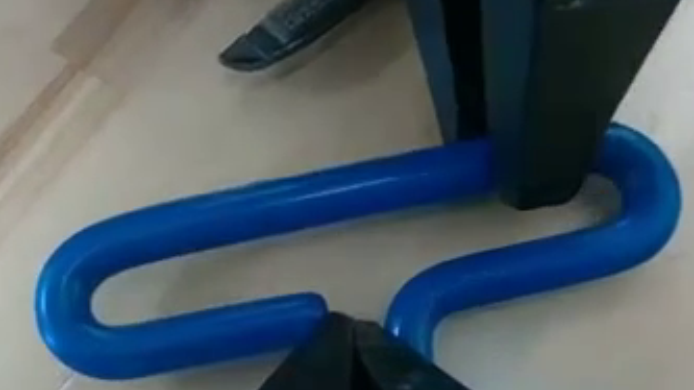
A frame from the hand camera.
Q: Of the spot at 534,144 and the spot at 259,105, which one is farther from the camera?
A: The spot at 259,105
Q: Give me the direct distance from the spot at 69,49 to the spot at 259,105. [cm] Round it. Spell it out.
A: Four centimetres
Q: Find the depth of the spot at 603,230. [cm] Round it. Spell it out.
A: Eleven centimetres
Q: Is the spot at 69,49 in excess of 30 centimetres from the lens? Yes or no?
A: No
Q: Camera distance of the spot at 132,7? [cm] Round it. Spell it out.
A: Fourteen centimetres
